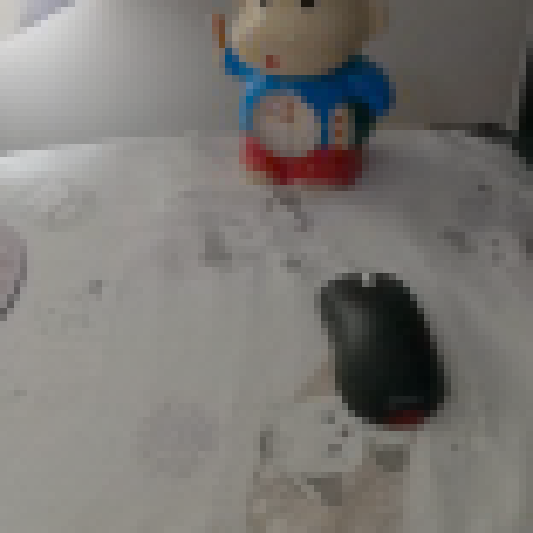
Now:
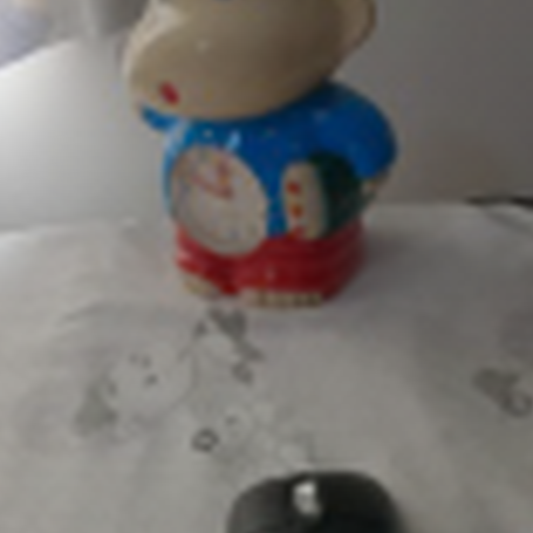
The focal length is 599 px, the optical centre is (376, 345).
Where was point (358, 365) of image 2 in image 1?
[373, 225]
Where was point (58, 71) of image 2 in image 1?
[99, 15]
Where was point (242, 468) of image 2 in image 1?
[316, 277]
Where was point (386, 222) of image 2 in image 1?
[379, 140]
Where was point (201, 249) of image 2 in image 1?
[266, 154]
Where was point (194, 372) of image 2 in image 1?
[273, 227]
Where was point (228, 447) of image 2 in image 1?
[305, 268]
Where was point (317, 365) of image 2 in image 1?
[348, 224]
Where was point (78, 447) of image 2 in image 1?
[209, 272]
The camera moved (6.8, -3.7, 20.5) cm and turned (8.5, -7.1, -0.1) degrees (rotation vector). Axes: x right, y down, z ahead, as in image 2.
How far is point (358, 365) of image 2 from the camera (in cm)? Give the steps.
In image 1: (373, 225)
Lens distortion: small
Corrected for the turn = (373, 225) rotated by (-8.5, 7.1, 0.1) degrees = (447, 315)
Disparity in x = 447 - 358 = 89 px
Pixels from centre = 447 - 376 = 71 px
Depth = (focal length * move right - pixels from centre * move ahead) / disparity = (599 * 6.8 - 71 * 20.5) / 89 = (4073.2 - 1455.5) / 89 = 2617.7 / 89 = 29.4 cm
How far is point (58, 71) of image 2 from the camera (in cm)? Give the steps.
In image 1: (99, 15)
Lens distortion: too large to triangulate
Depth by eye ~ 56.4 cm
